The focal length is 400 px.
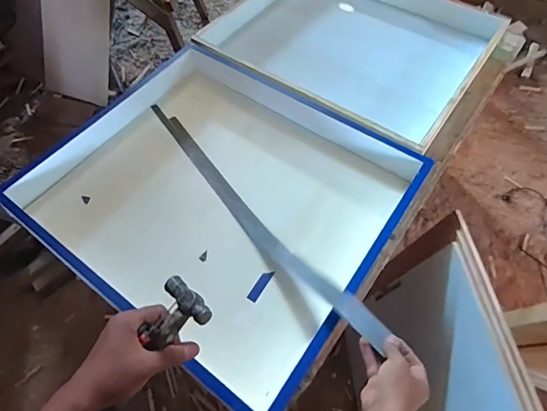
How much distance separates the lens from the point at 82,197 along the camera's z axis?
0.963 meters

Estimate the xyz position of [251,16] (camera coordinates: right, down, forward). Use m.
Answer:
(-0.082, -0.693, 1.423)

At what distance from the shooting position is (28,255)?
1.696 meters

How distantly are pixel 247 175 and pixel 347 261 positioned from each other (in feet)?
1.124

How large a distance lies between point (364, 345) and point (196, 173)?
586 mm

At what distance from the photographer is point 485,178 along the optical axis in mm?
2169

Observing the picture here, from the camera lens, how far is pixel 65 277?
5.317 feet

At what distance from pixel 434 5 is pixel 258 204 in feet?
3.425

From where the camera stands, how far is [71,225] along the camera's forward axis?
3.098 feet

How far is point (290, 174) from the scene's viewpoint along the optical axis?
111.0 centimetres

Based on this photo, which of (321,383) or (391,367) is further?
(321,383)

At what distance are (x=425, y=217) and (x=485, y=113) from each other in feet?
2.933

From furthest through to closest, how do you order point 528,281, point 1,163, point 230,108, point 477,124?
point 477,124
point 1,163
point 528,281
point 230,108

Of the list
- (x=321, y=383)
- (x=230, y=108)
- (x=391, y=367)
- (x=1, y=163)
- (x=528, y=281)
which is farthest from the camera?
(x=1, y=163)

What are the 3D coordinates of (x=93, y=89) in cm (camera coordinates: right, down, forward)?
(-98.4, -63.4, 206.2)

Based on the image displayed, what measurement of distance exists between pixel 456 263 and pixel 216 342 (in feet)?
2.307

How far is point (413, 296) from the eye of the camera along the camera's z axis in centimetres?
129.5

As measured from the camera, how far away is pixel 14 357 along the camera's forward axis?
1.511m

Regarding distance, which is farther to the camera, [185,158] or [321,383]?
[321,383]

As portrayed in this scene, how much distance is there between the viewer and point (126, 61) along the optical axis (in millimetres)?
2375

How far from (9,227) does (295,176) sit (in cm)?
138.9

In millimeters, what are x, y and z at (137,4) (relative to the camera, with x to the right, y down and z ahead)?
(-800, -1183, 2216)

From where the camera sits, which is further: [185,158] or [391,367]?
[185,158]
